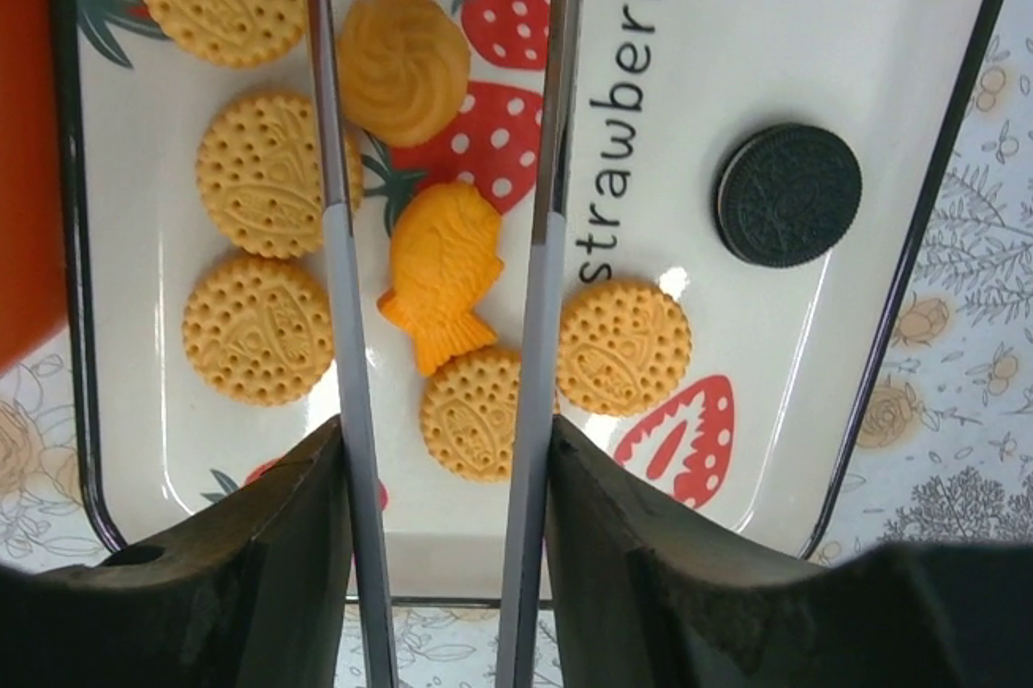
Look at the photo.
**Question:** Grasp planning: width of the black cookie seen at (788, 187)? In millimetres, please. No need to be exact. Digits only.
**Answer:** 47

